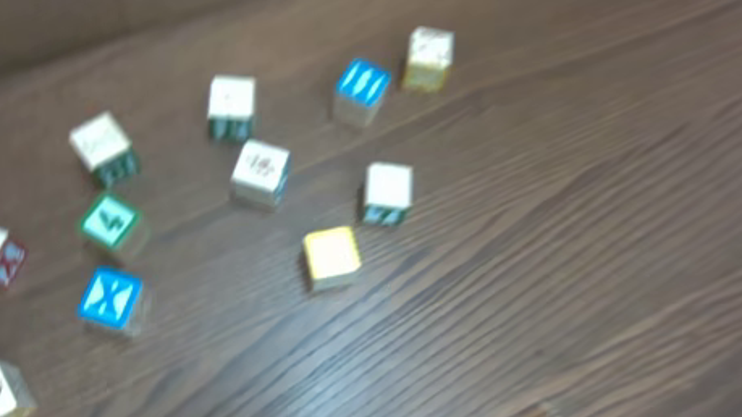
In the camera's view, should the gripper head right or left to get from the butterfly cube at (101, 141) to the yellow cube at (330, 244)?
right
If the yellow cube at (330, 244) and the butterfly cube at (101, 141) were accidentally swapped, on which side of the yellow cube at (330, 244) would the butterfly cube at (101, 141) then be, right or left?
right
